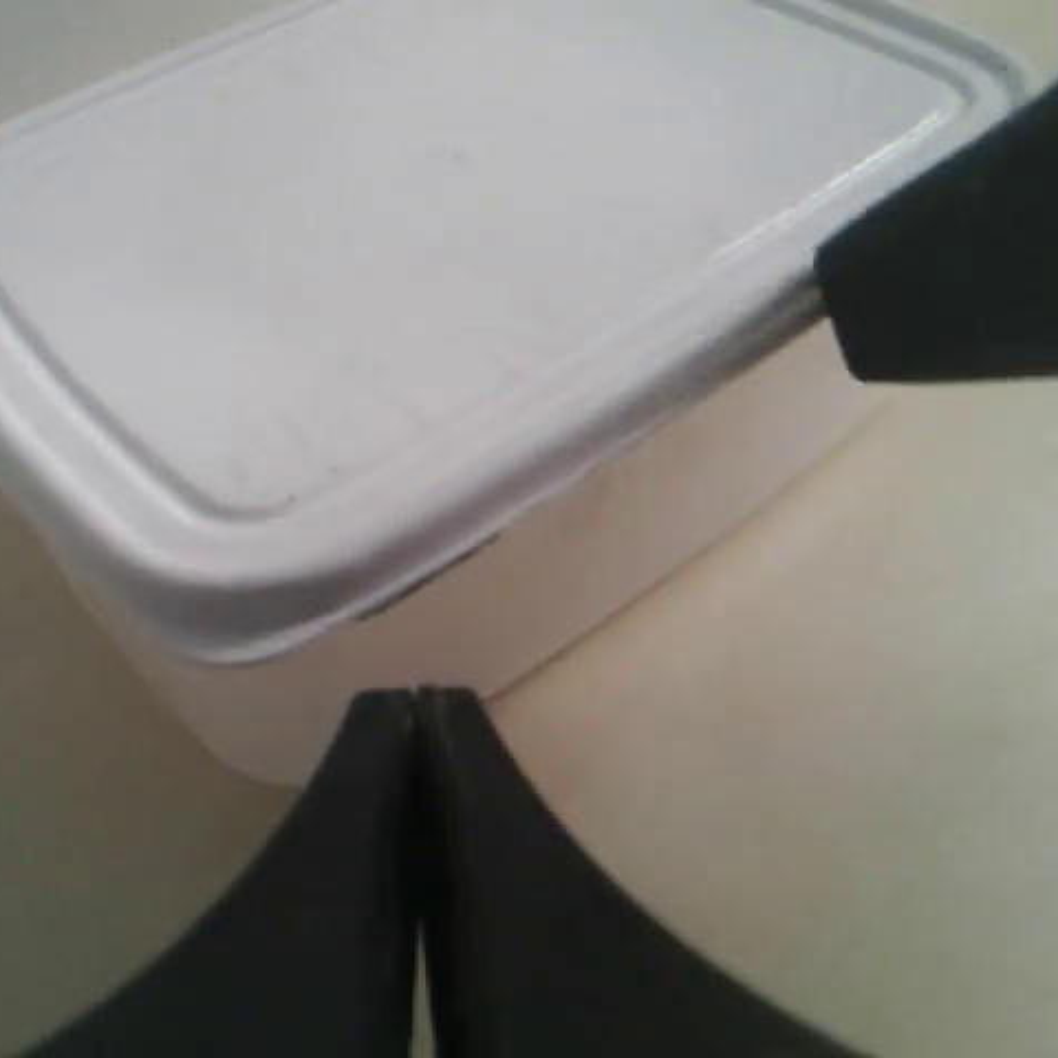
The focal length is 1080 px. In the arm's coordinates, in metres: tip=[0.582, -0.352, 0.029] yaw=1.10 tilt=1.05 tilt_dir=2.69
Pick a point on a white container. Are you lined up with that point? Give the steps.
White container: at (430, 287)
Going straight down, the gripper lands at: (422, 935)
Error right in the image ≈ 0.002 m
Error up in the image ≈ 0.072 m
Image right, in the arm's axes = (cos(yaw), sin(yaw)) = (cos(1.10), sin(1.10)) = (0.454, 0.891)
Image up, in the arm's axes = (-sin(yaw), cos(yaw)) = (-0.891, 0.454)
Move = error right × image right + error up × image up = 0.002 × (0.454, 0.891) + 0.072 × (-0.891, 0.454) = (-0.063, 0.034) m
Target = tip + move = (0.582, -0.352) + (-0.063, 0.034) = (0.519, -0.318) m
Length of the move = √((-0.063)² + 0.034²) = 0.072 m
Lined up (within 0.02 m)? 0.072 ≥ 0.02, so no
